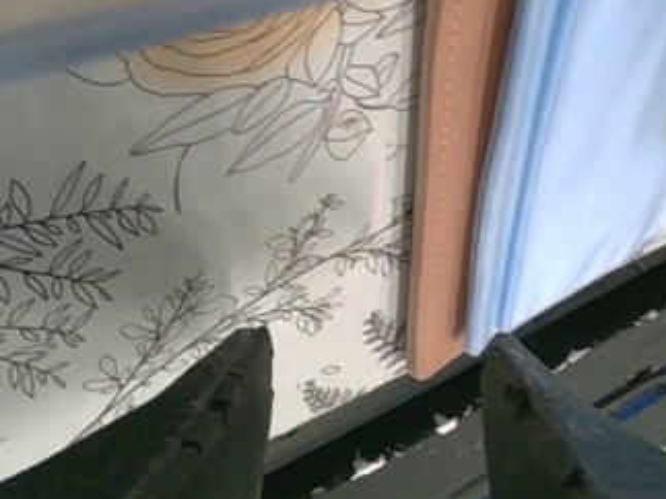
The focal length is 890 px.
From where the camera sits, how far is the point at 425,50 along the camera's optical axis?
0.14 metres

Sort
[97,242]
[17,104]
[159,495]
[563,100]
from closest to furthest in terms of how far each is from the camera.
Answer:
[159,495], [17,104], [97,242], [563,100]

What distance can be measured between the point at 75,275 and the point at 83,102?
2.9 cm

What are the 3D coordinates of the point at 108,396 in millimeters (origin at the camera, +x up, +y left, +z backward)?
(-25, 38, -152)

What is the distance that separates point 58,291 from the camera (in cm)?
13.1

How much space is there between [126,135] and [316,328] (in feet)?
0.22

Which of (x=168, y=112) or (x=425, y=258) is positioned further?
(x=425, y=258)

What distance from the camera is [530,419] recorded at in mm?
100

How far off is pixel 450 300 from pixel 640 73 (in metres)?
0.06

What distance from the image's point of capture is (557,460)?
0.289 ft

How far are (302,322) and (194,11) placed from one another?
0.07 m

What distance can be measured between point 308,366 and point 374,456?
0.194ft

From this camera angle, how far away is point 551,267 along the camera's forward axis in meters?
0.19

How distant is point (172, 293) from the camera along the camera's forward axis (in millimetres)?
146

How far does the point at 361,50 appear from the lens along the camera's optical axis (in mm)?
135

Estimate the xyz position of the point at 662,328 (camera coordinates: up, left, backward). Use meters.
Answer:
(-0.027, -0.113, -0.297)

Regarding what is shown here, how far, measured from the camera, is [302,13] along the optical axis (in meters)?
0.12

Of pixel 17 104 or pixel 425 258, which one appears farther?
pixel 425 258

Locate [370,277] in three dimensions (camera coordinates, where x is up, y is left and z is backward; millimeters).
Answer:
(-5, -8, -175)

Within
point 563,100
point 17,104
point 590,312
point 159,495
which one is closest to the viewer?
point 159,495

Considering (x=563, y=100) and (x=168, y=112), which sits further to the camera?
(x=563, y=100)

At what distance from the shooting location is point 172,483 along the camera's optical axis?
0.271 feet

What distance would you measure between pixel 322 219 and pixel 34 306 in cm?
5.0
